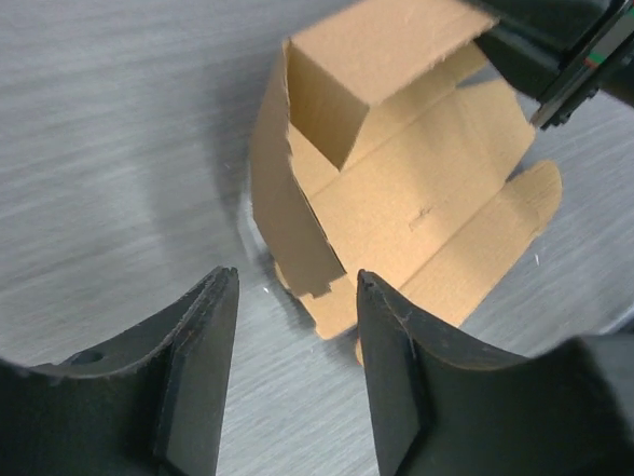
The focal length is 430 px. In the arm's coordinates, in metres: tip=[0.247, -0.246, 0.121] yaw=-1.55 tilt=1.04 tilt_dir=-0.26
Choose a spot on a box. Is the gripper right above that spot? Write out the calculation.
Box: pixel (383, 159)
Spot straight below the gripper: (218, 277)
Error right in the image ≈ 0.116 m
Error up in the image ≈ 0.083 m
Image right, in the arm's axes = (cos(yaw), sin(yaw)) = (cos(-1.55), sin(-1.55)) = (0.021, -1.000)
Image up, in the arm's axes = (-sin(yaw), cos(yaw)) = (1.000, 0.021)
Move = error right * image right + error up * image up = 0.116 * (0.021, -1.000) + 0.083 * (1.000, 0.021) = (0.085, -0.114) m
Goal = tip + move = (0.247, -0.246) + (0.085, -0.114) = (0.332, -0.360) m
Distance to move = sqrt(0.085^2 + (-0.114)^2) = 0.142 m
Lined up (within 0.02 m)? 0.142 >= 0.02, so no
